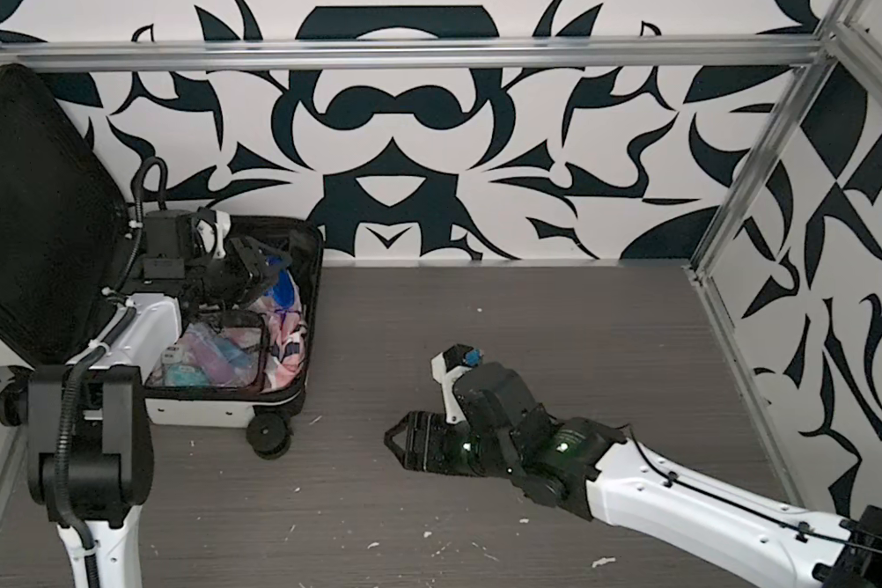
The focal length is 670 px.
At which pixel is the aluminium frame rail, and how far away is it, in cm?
(774, 50), 96.6 cm
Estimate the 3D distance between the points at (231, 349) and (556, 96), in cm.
64.0
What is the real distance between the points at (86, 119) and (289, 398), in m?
0.551
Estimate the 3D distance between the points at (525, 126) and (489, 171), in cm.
9.6
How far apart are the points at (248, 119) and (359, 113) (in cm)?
17.7
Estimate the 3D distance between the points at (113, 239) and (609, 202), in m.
0.867
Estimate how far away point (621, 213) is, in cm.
121.0
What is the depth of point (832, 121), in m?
1.000
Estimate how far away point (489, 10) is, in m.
0.931
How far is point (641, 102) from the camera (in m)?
1.046
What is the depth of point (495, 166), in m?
1.136
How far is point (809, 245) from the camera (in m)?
1.018
